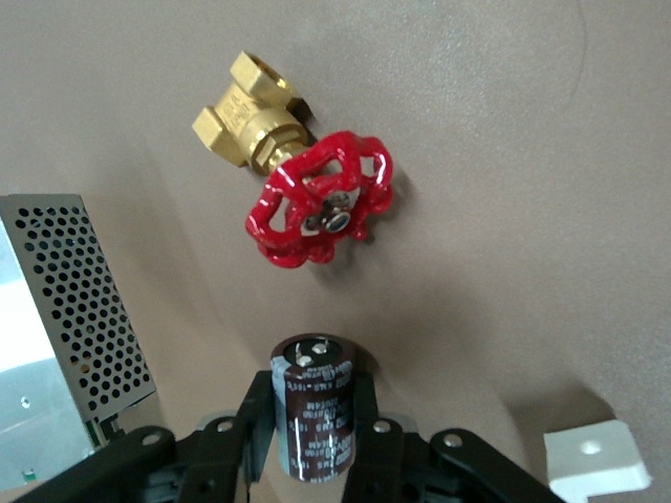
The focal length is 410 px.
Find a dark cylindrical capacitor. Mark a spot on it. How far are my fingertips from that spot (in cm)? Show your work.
Where the fingertips would meet: pixel (313, 409), depth ≈ 16.4 cm
Dark cylindrical capacitor: pixel (312, 409), depth ≈ 13.6 cm
Ahead = object depth - fingertip depth = 13.6 - 16.4 = -2.8 cm
Right of the fingertips ≈ 0.2 cm
Down from the fingertips ≈ -1.1 cm
Distance = sqrt(ahead^2 + right^2 + down^2) = sqrt((-2.8)^2 + 0.2^2 + (-1.1)^2) = 3.0 cm
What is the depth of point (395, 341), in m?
0.155
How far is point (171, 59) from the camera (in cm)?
17.2
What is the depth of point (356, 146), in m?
0.112
